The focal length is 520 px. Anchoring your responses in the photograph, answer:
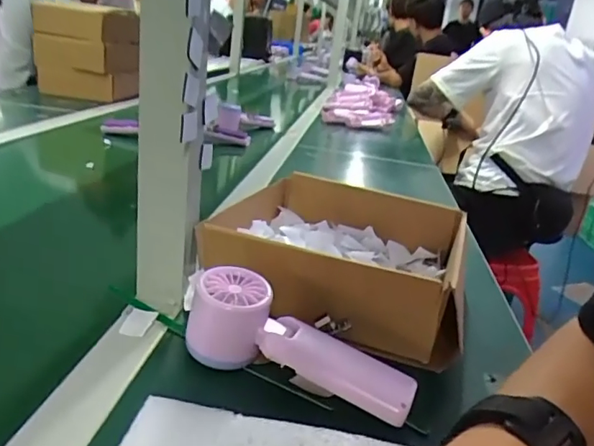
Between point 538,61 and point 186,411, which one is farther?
point 538,61

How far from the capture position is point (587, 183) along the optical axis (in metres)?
1.694

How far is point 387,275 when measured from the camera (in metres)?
0.388

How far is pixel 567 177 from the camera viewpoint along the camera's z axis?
1393 millimetres

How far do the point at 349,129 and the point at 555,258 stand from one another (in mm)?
1327

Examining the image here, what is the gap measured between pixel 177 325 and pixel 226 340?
71 millimetres

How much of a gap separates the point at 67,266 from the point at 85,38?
759 mm

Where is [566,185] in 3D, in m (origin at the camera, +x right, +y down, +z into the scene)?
(0.733, -0.103, 1.416)

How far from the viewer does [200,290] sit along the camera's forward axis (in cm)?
36.0

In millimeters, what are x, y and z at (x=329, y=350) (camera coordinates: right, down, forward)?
(23, 88, 358)

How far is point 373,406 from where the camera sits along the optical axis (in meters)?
0.335

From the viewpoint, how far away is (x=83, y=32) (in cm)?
112.0

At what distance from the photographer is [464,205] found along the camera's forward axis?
4.389ft

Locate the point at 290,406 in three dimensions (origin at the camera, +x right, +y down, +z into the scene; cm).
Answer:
(-0.4, 11.9, 34.0)

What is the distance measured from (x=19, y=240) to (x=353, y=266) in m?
0.348

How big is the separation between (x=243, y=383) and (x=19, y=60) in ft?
4.692

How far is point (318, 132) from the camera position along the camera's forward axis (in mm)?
1383

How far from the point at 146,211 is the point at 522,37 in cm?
136.5

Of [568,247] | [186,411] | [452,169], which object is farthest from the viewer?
[568,247]

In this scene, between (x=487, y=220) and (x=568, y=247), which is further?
(x=568, y=247)

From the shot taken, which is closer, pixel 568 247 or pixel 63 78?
pixel 63 78

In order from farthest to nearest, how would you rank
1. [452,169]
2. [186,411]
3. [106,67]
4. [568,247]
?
1. [568,247]
2. [452,169]
3. [106,67]
4. [186,411]

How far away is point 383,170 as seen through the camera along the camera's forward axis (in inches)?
39.65
